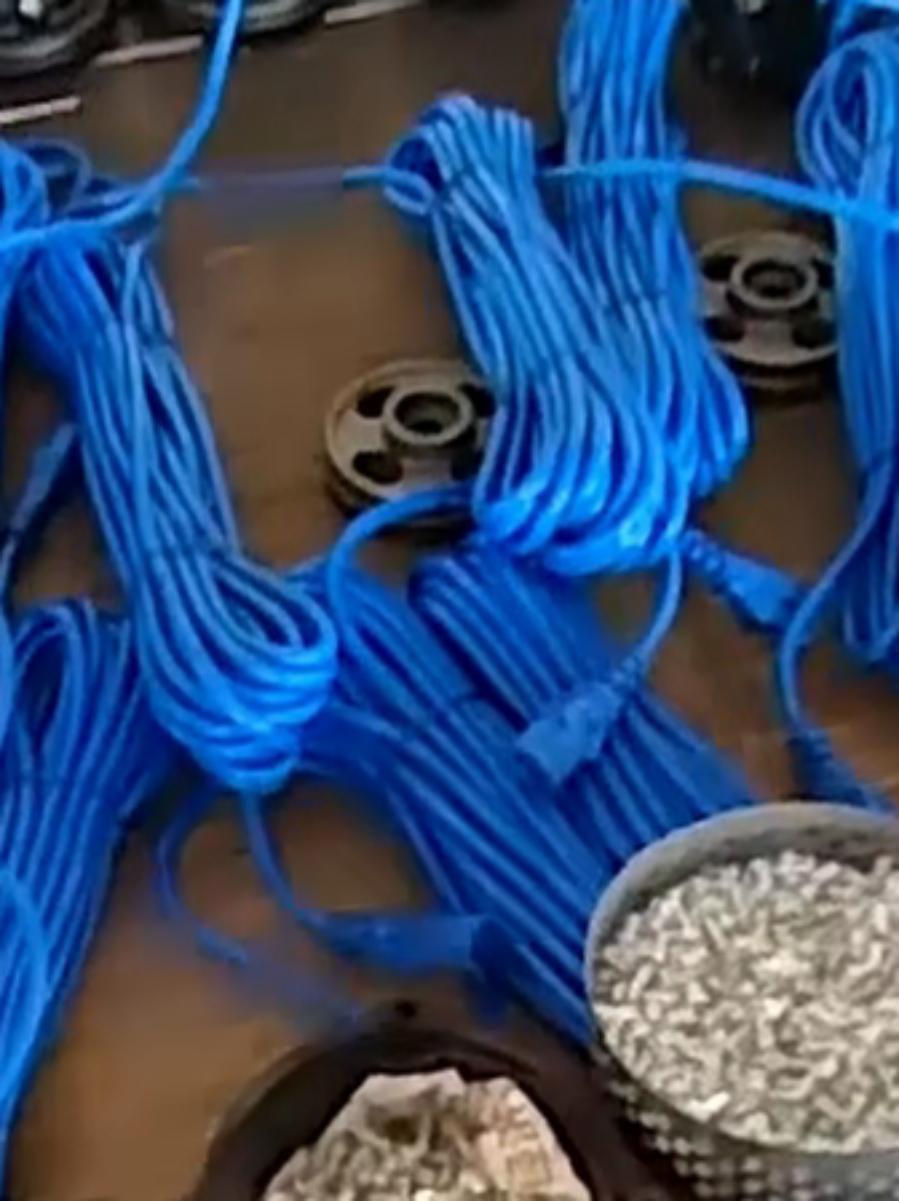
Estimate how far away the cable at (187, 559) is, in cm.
83.5
